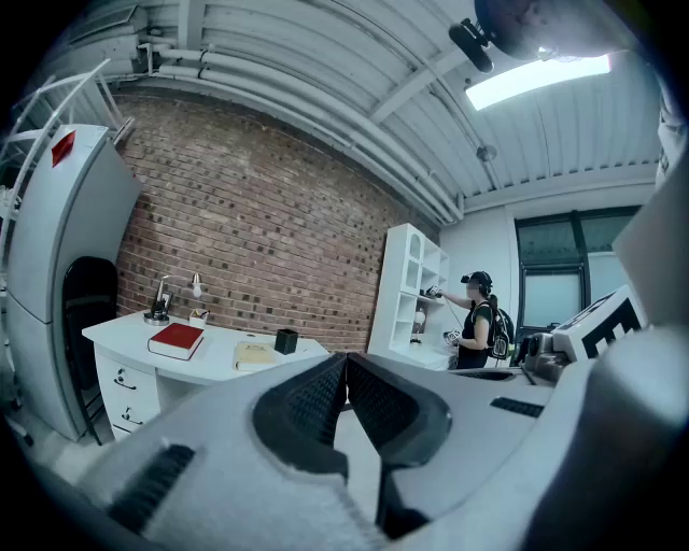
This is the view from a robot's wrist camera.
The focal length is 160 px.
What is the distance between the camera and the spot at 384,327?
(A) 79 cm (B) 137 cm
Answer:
B
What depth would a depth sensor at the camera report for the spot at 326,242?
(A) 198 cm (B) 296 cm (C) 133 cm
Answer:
C
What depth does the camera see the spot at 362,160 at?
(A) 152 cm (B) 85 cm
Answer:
A
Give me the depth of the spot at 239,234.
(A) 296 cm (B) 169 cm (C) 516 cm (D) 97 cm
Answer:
D
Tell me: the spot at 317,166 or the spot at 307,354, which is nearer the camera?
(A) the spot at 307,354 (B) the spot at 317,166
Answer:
A
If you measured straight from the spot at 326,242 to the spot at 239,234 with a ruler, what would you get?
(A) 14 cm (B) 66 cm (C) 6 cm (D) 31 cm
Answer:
B
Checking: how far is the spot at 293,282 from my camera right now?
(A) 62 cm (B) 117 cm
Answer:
B
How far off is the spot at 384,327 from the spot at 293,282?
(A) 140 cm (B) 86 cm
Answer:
B
